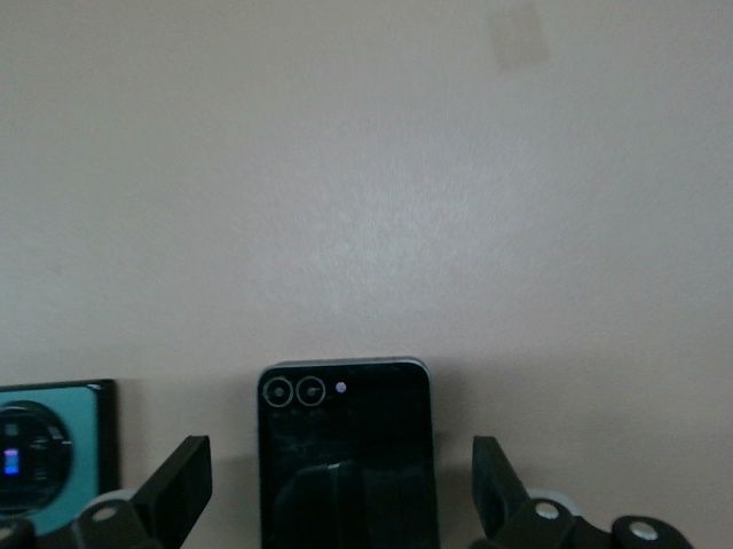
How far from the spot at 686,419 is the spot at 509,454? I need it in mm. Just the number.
75
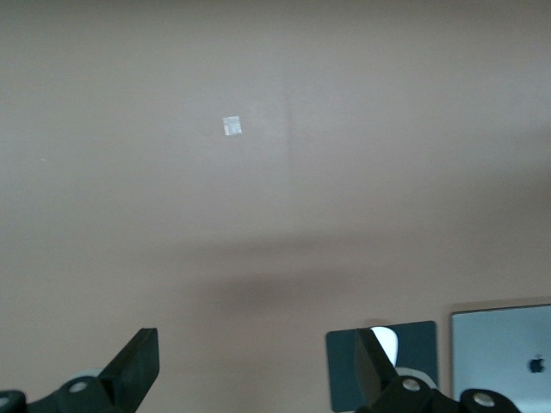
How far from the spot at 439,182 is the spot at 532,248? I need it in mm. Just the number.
214
